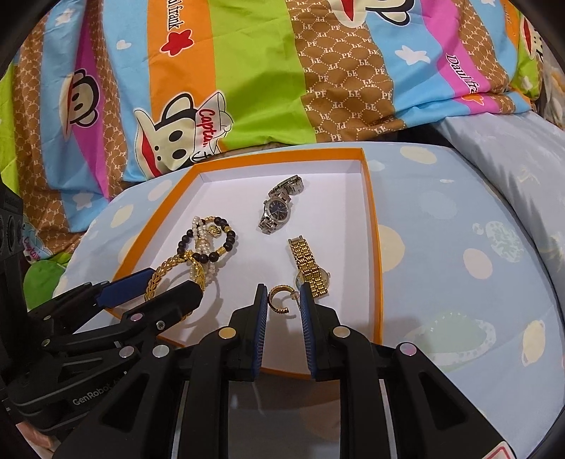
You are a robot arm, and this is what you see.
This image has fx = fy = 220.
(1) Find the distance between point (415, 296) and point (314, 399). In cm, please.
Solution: Approx. 9.0 cm
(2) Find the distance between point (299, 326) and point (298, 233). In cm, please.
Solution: Approx. 7.9 cm
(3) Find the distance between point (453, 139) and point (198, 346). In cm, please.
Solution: Approx. 36.0 cm
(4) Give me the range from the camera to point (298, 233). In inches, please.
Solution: Approx. 7.2 in
